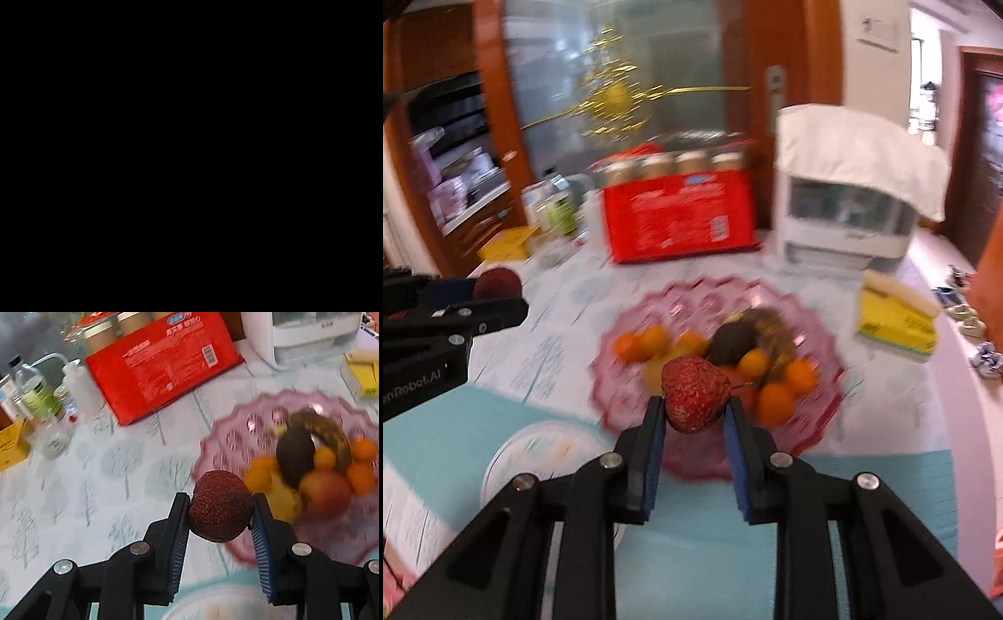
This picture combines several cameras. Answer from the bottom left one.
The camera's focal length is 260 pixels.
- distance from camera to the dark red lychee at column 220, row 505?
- 107 mm
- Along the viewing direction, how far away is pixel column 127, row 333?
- 405 mm
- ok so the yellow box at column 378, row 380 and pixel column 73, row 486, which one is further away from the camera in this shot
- pixel column 73, row 486
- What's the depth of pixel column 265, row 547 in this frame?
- 84 mm
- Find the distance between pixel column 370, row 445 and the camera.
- 270 mm
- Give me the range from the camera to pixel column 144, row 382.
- 448 mm
